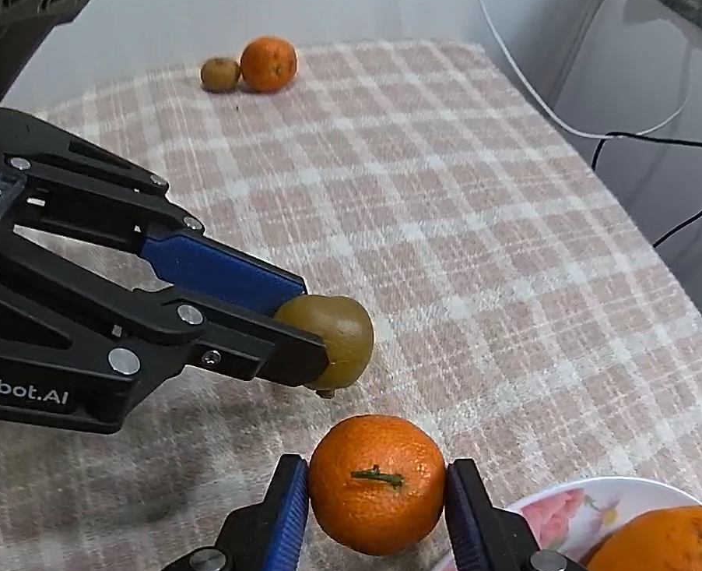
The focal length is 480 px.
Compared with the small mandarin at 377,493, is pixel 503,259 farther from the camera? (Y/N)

Y

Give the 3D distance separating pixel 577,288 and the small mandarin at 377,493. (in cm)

That's roughly 18 cm.

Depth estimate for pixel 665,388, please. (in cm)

21 cm, roughly.

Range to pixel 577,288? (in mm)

The depth is 237 mm.

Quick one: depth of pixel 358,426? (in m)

0.12 m, roughly.

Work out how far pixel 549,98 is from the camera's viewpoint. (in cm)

51 cm or so.

